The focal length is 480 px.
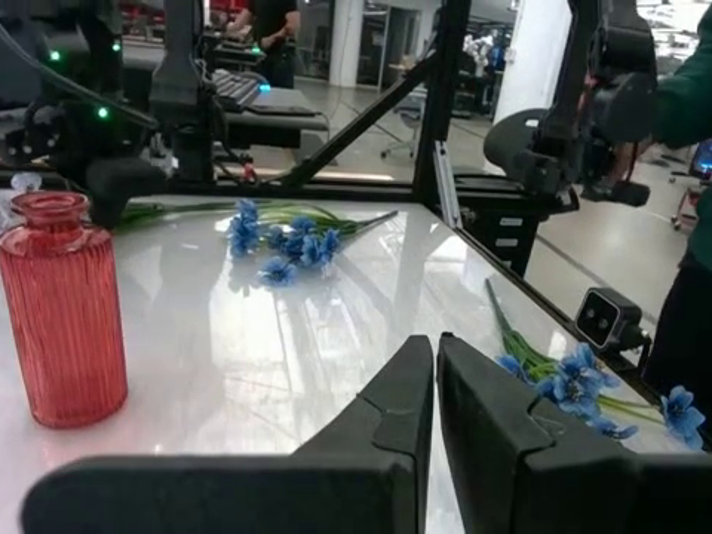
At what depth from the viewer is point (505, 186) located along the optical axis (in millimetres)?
888

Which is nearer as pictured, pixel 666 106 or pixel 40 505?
pixel 40 505

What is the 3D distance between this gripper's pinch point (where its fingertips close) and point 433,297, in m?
0.399

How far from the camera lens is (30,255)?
0.251m

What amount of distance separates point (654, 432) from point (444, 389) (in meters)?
0.341

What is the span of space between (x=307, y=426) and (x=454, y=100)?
23.23 inches

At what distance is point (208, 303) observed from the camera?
44.1 cm

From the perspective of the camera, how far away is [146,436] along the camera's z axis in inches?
11.62

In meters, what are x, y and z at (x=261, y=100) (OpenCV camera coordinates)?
(-0.233, -0.418, 1.227)

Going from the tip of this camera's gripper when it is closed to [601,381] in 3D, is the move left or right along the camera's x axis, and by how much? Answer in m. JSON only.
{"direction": "right", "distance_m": 0.149}

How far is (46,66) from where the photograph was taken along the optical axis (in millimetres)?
388

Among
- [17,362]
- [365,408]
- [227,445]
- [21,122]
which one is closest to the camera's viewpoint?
[365,408]

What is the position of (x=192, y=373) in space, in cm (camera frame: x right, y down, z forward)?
(-11.7, 7.6, 35.3)

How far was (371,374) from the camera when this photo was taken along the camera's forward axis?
372 millimetres

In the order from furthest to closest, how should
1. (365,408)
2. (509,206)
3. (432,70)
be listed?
(509,206)
(432,70)
(365,408)

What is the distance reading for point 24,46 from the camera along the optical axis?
37.8 cm

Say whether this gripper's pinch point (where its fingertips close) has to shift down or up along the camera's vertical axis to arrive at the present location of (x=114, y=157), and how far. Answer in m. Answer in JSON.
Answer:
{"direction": "up", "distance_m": 0.122}

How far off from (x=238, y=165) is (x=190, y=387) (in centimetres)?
49.8

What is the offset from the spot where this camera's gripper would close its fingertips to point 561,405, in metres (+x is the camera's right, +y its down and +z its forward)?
(0.115, 0.070, 0.192)

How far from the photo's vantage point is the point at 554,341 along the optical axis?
44.6 cm

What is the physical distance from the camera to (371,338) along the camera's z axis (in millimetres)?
418

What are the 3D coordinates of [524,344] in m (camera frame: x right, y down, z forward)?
(0.149, 0.069, 0.412)

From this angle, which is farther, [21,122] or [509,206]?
[509,206]

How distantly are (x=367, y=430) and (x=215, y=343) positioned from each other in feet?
1.135

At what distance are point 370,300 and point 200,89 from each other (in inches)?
15.05

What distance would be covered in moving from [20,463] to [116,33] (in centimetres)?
37.2
